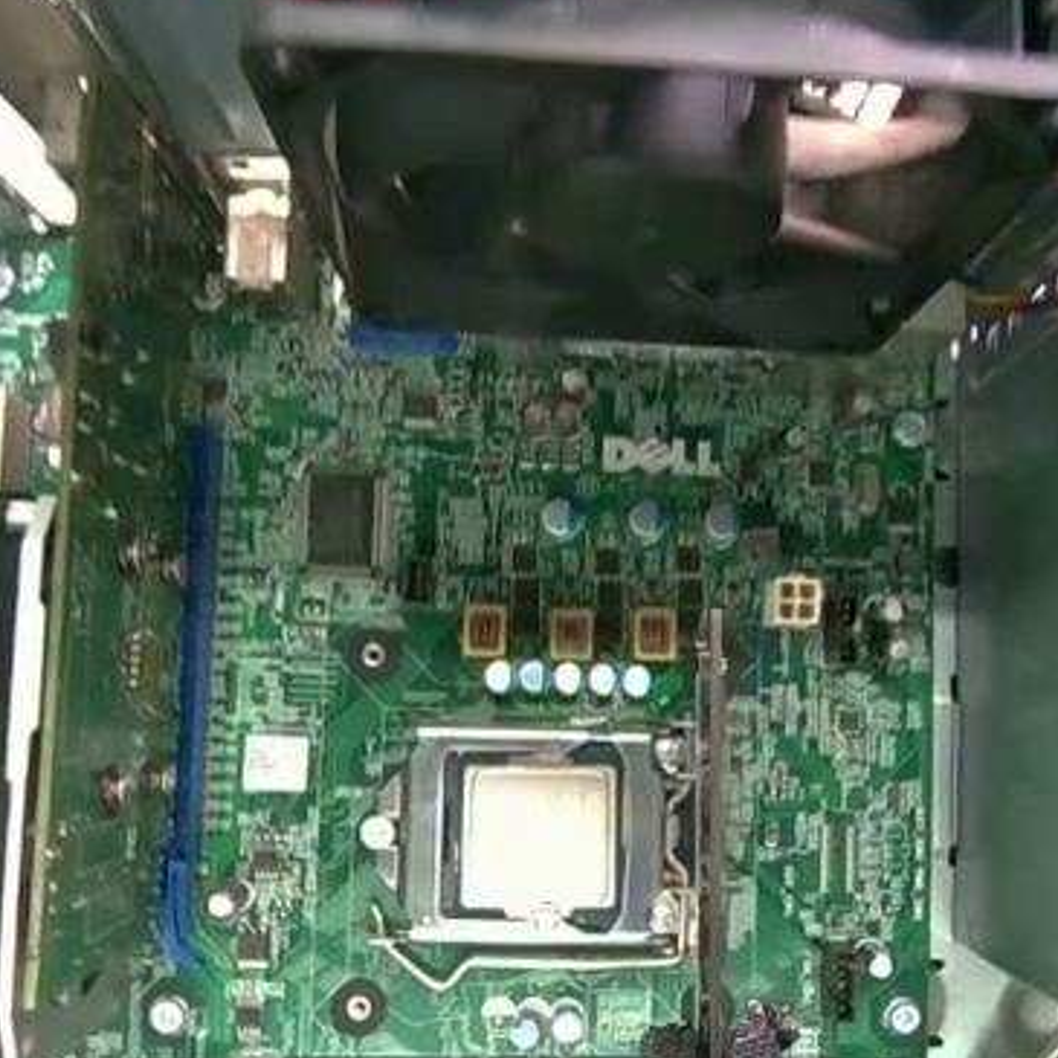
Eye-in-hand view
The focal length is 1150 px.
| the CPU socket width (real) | 0.058 meters |
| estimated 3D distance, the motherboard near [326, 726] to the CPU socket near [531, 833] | 0.050 meters |
